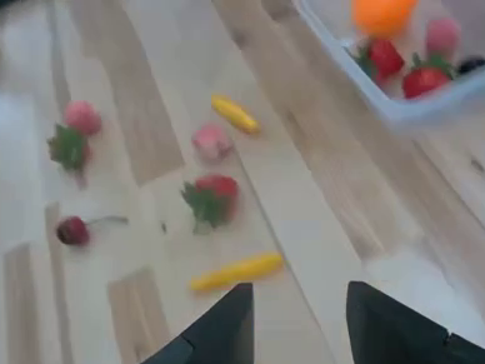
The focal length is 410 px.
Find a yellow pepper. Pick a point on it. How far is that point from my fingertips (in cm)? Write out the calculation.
Where the fingertips would meet: pixel (302, 297), depth ≈ 10.9 cm
Yellow pepper: pixel (265, 263), depth ≈ 27.6 cm
Forward = object depth - fingertip depth = 27.6 - 10.9 = 16.7 cm
Right of the fingertips ≈ -0.9 cm
Down from the fingertips ≈ 0.6 cm
Straight-line distance = sqrt(forward^2 + right^2 + down^2) = sqrt(16.7^2 + (-0.9)^2 + 0.6^2) = 16.7 cm
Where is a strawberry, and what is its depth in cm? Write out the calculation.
Location: (209, 195)
Edges: (205, 177), (222, 223)
Size in pixels = sqrt((222 - 205)^2 + (223 - 177)^2) = 49 px
True size ≈ 3.7 cm
Depth = focal length * true size / size in pixels = 410 * 3.7 / 49 = 31.0 cm
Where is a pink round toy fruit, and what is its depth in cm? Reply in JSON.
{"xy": [81, 118], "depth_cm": 37.4}
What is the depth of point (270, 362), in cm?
25.5
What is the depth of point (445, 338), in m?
0.07
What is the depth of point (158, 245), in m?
0.31
